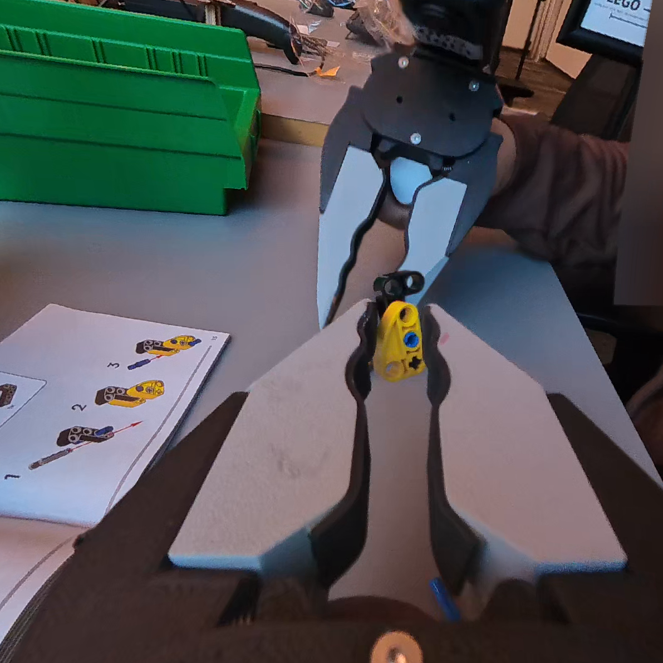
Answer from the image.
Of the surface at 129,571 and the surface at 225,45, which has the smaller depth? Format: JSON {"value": "surface at 129,571"}
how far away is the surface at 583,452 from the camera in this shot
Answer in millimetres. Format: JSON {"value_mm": 73}
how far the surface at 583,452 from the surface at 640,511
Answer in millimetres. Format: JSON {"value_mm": 13}
